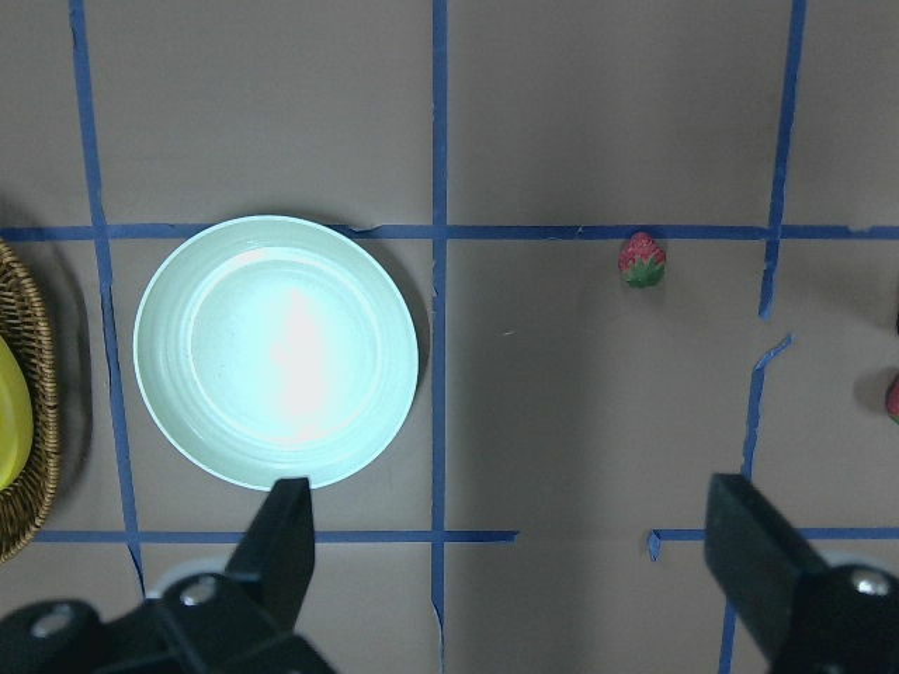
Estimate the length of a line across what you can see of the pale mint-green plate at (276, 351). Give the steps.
Real size: about 19.4 cm
Opposite edges: (135, 359), (416, 345)
Apparent size = sqrt((416 - 135)^2 + (359 - 345)^2) = 281 px
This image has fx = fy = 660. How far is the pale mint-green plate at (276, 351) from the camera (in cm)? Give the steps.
Depth = focal length * real size / apparent size = 660 * 19.4 / 281 = 45.6 cm
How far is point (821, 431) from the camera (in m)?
0.498
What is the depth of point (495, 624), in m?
0.529
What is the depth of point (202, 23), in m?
0.428
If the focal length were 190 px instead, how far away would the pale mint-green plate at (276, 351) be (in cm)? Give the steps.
Depth = focal length * real size / apparent size = 190 * 19.4 / 281 = 13.1 cm
